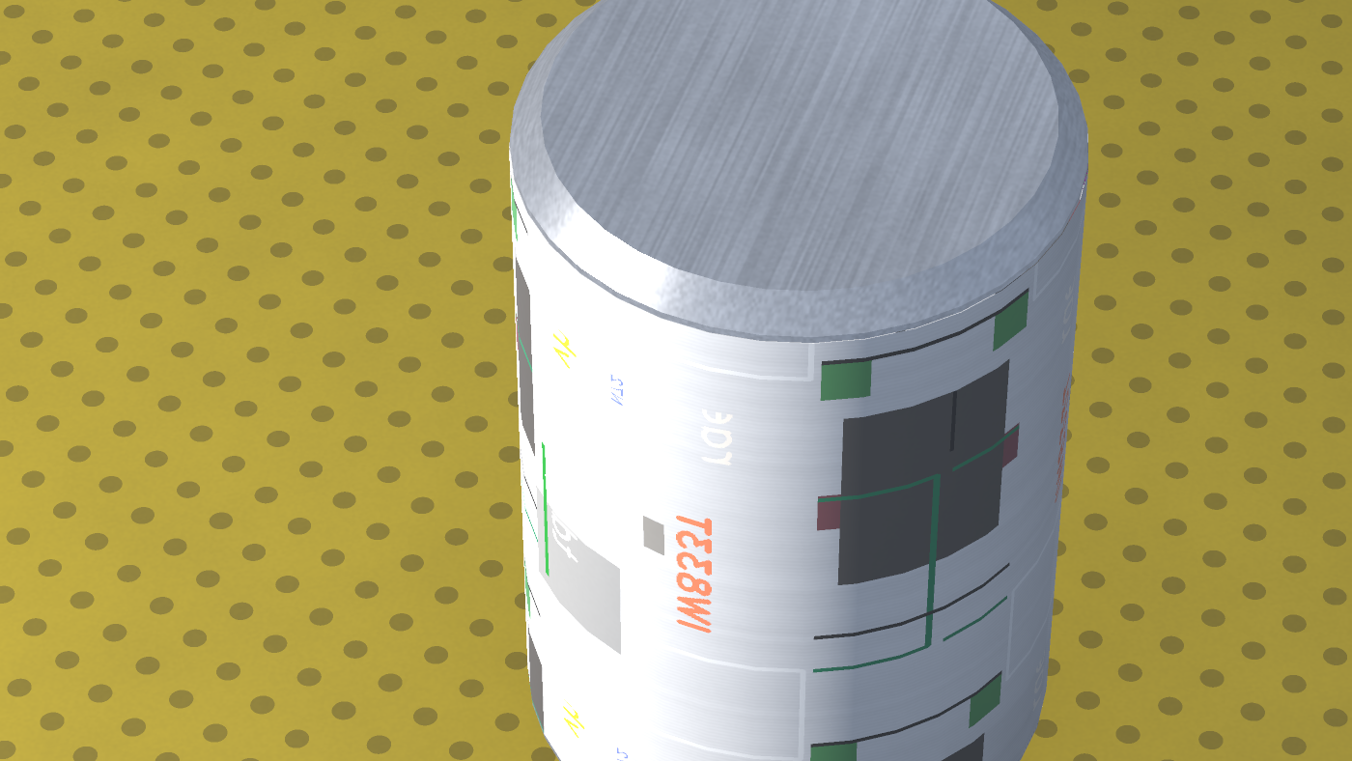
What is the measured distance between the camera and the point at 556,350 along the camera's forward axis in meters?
0.606

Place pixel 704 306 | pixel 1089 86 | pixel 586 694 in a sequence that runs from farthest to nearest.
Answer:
pixel 1089 86 > pixel 586 694 > pixel 704 306

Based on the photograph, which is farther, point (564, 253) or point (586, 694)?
point (586, 694)

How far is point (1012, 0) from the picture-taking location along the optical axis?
78.9 cm

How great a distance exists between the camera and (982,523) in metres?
0.617

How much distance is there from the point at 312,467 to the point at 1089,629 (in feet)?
0.391

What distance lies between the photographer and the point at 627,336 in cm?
59.1

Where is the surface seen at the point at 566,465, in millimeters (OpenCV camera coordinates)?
(-14, 11, 619)

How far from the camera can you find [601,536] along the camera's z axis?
62.1cm

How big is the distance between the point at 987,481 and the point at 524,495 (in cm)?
6.8

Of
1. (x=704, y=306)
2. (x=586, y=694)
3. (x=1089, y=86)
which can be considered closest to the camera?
(x=704, y=306)

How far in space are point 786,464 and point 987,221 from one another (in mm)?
40

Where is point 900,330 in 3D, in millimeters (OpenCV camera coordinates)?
(28, -6, 583)

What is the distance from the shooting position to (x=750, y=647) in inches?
24.47

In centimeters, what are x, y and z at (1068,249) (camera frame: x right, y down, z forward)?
(5.0, -1.7, 60.1)

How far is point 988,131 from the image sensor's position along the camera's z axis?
1.973 ft

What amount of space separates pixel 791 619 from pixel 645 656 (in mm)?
24

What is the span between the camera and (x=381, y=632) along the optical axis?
0.689 meters

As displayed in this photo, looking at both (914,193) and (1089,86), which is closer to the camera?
(914,193)

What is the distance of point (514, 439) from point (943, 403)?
135 millimetres

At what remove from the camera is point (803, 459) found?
59.6cm

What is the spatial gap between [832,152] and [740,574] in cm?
5.7
